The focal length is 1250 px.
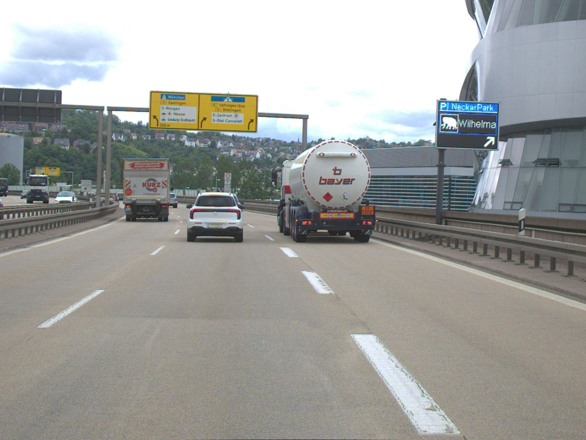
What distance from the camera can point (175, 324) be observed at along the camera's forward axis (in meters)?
14.9

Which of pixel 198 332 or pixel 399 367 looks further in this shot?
pixel 198 332

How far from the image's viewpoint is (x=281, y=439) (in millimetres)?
7995

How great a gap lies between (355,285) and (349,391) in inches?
460

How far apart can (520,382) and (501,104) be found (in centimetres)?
3204

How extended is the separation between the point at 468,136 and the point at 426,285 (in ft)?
67.6

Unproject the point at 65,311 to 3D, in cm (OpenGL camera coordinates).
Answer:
(-295, -117, -1625)

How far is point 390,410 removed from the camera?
906cm

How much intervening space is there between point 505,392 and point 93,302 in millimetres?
8764

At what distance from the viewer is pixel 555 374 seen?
11.0 metres

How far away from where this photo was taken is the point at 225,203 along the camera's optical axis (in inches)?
1600

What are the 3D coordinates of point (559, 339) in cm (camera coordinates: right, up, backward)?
(290, -129, -1369)

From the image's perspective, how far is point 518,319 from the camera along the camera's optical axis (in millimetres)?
15748

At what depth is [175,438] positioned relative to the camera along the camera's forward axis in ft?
25.9

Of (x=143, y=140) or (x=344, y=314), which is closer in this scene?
(x=344, y=314)

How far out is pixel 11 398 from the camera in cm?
937

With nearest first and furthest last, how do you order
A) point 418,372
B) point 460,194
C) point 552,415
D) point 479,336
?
point 552,415 → point 418,372 → point 479,336 → point 460,194

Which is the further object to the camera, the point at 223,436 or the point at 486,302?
the point at 486,302

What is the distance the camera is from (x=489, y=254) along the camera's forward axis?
102 feet

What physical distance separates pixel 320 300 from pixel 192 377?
801cm

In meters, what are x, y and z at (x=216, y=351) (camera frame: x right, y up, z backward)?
(-0.76, -1.29, -12.44)

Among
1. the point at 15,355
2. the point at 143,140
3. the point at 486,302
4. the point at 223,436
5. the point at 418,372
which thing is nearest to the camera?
the point at 223,436

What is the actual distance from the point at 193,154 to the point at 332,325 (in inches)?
2160
